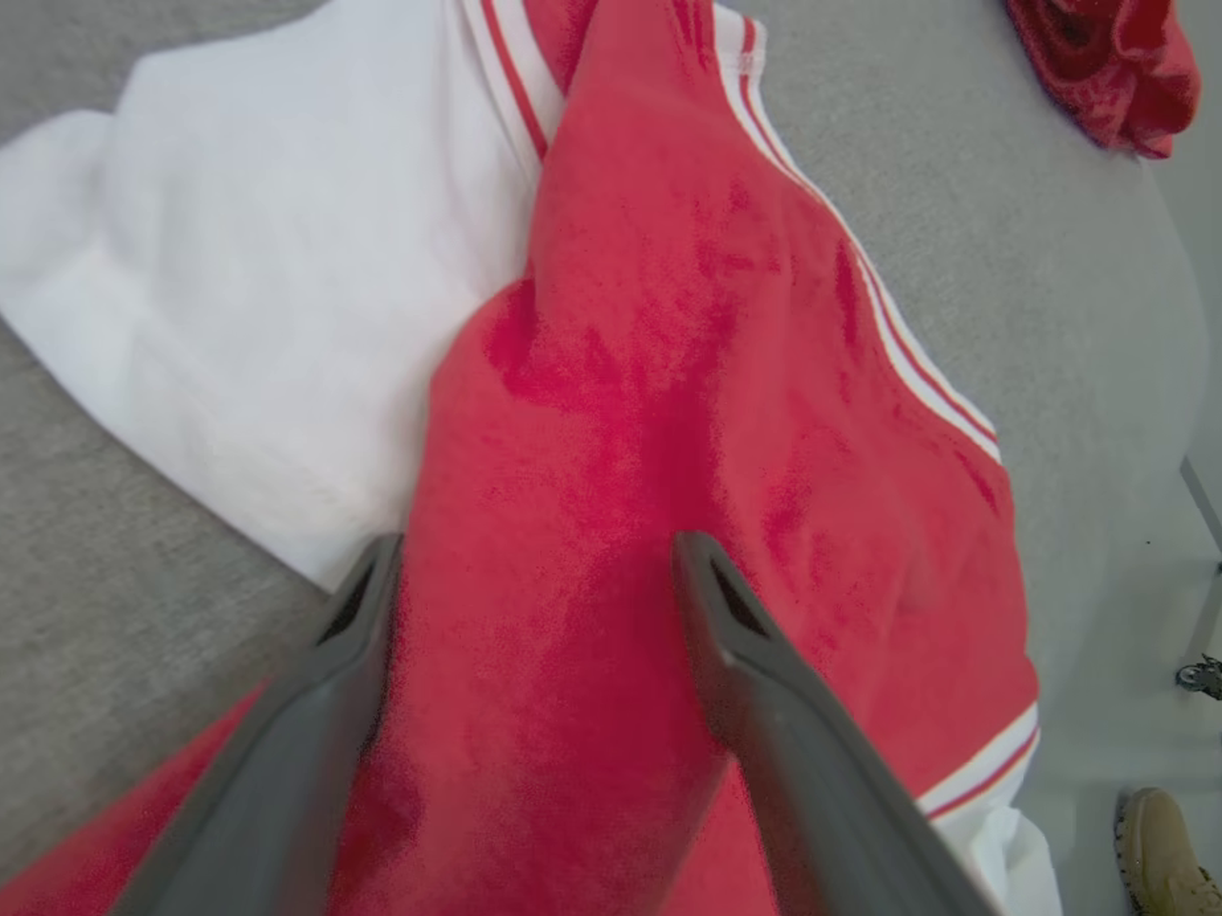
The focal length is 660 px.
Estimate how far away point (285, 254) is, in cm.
11.7
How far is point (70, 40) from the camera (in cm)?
11.0
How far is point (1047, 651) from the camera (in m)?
0.225
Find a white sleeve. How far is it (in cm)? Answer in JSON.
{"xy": [238, 306], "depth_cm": 11.1}
